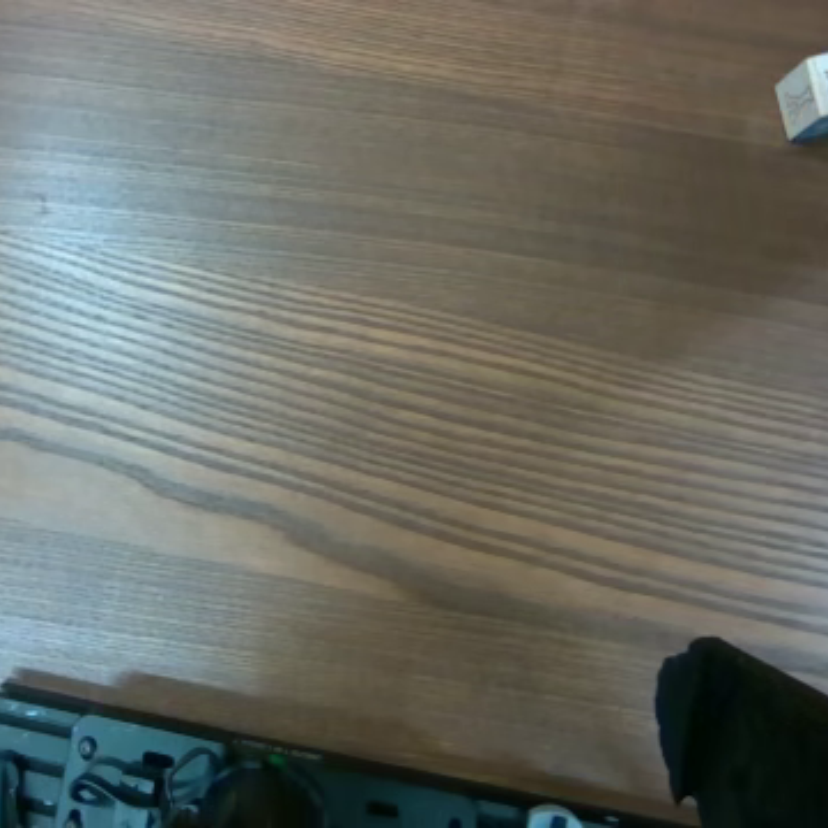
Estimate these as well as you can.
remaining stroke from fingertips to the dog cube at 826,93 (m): 0.320
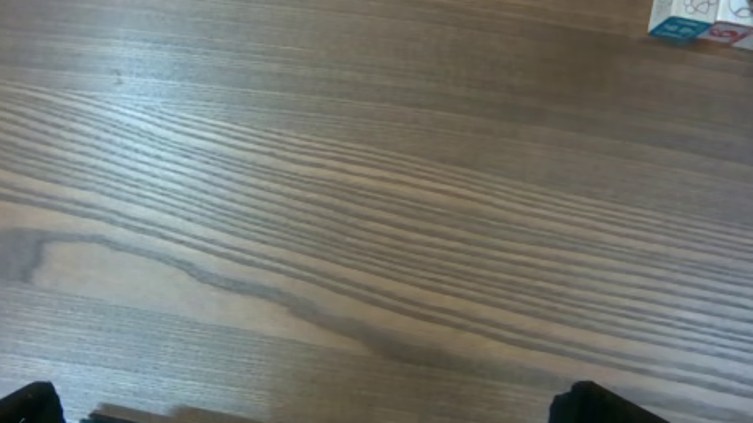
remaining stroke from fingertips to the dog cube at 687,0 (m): 0.318
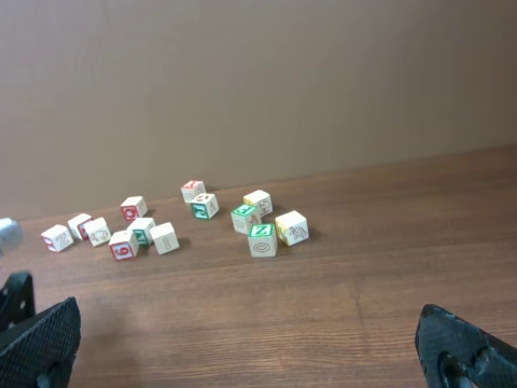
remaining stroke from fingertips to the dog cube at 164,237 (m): 0.336
